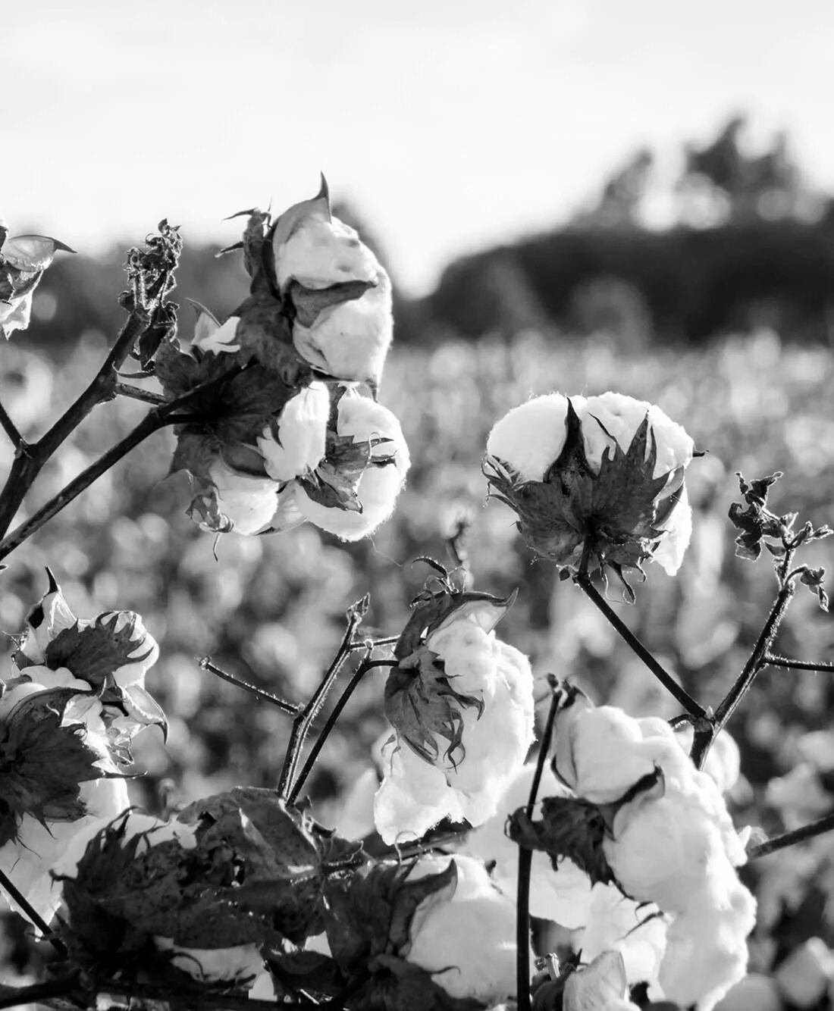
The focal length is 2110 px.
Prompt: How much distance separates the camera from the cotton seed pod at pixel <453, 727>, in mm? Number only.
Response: 692

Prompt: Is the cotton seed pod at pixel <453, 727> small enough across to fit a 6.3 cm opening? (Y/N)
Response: Y

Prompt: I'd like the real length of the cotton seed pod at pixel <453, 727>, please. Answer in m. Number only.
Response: 0.080

